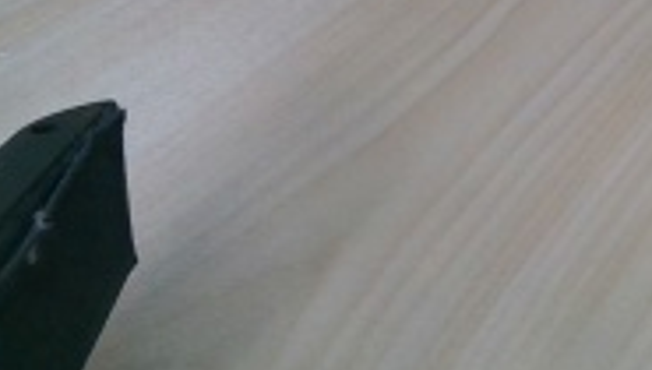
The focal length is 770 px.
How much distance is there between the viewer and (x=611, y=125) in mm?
190

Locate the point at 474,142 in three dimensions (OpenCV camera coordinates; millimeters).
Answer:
(34, -10, 173)

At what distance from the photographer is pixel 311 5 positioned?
17.2 centimetres

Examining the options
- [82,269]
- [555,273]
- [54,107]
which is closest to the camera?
[82,269]

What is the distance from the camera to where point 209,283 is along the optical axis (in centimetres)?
14.2

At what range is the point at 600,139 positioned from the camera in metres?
0.19

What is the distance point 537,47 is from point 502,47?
0.01 m

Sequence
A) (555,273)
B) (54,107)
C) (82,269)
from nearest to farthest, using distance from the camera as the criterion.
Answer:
(82,269)
(54,107)
(555,273)

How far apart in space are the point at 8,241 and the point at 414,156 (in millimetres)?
108

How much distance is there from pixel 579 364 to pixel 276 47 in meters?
0.09

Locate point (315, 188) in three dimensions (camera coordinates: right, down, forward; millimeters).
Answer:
(-2, 0, 156)

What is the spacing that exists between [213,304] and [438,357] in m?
0.04

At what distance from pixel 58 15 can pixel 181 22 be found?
25mm

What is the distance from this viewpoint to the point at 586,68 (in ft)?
0.64

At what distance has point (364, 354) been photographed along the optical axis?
14.8 centimetres

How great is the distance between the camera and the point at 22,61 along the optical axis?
14.5 centimetres

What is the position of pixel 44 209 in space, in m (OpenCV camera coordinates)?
(-0.028, 0.002, 0.077)

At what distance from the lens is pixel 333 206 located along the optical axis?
15.6cm

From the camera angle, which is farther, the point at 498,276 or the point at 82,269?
the point at 498,276

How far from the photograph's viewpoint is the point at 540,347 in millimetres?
161

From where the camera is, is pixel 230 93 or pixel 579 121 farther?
pixel 579 121

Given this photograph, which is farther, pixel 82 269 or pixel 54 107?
pixel 54 107

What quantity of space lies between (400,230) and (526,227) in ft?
0.10
